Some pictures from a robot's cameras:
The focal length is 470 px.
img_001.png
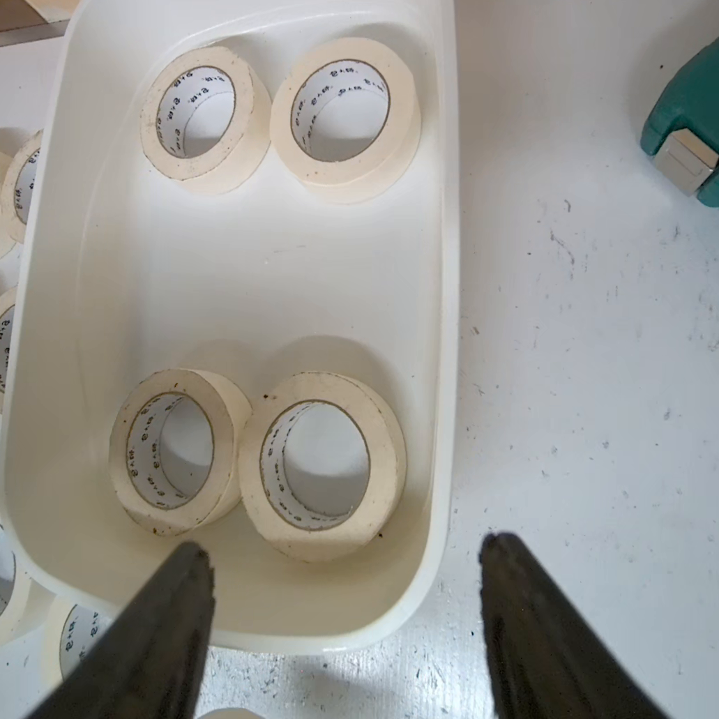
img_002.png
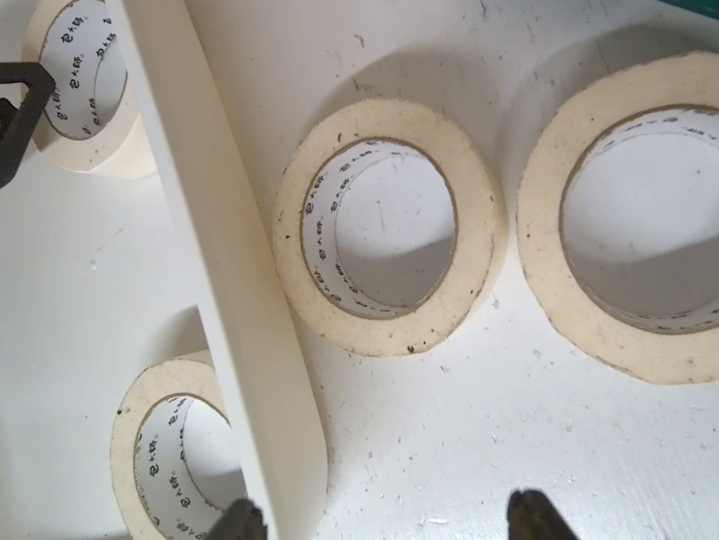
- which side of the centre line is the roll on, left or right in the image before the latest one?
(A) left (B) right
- A
